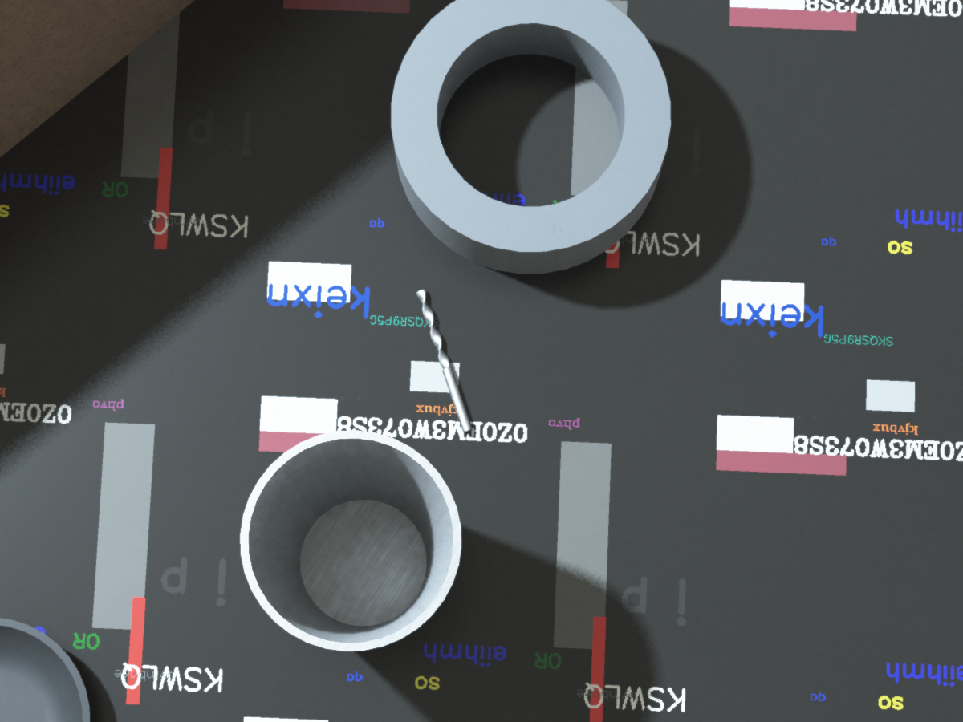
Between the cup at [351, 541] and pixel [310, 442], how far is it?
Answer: Between pixel [310, 442] and the cup at [351, 541], the distance is 107 millimetres.
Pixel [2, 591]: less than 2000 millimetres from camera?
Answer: yes
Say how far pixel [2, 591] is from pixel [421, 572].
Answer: The straight-line distance between pixel [2, 591] and pixel [421, 572] is 172 millimetres.
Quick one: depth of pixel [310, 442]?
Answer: The depth of pixel [310, 442] is 1058 millimetres.
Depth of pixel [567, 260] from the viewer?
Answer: The range from the camera to pixel [567, 260] is 1157 millimetres.
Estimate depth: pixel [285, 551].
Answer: The estimated depth of pixel [285, 551] from the camera is 1123 millimetres.
